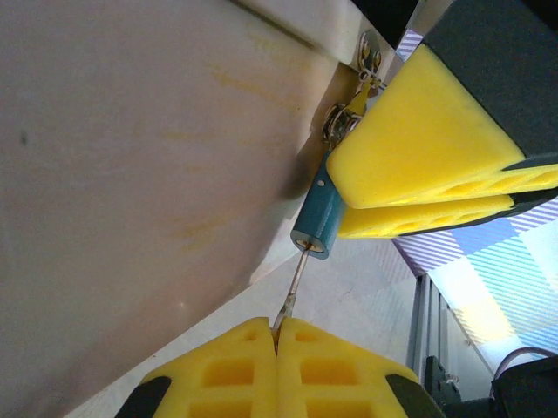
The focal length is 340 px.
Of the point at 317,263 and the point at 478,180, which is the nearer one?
the point at 478,180

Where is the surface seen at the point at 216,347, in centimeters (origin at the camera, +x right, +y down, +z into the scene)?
(-1.2, 3.0, 7.4)

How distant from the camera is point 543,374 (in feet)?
1.027

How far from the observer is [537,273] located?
0.570m

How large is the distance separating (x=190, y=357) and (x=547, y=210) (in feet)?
2.130

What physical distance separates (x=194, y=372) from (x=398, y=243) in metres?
0.637

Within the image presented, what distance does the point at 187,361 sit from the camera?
0.226ft

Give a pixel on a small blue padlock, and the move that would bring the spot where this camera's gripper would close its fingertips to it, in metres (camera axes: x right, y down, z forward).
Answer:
[316, 215], offset (0.010, -0.034, -0.004)

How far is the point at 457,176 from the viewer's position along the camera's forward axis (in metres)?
0.075

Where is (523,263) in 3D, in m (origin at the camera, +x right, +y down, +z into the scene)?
(0.423, 0.091, 0.574)

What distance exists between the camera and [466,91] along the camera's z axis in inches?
2.98

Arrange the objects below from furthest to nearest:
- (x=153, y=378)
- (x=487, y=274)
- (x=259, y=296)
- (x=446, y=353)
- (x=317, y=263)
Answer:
1. (x=487, y=274)
2. (x=446, y=353)
3. (x=317, y=263)
4. (x=259, y=296)
5. (x=153, y=378)

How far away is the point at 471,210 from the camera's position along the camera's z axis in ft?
0.332

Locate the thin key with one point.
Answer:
[296,282]

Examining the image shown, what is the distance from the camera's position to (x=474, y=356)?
605mm

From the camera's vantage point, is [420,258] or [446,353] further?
[420,258]

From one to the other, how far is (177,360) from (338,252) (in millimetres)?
356

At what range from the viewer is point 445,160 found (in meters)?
0.076

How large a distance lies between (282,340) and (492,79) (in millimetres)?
76
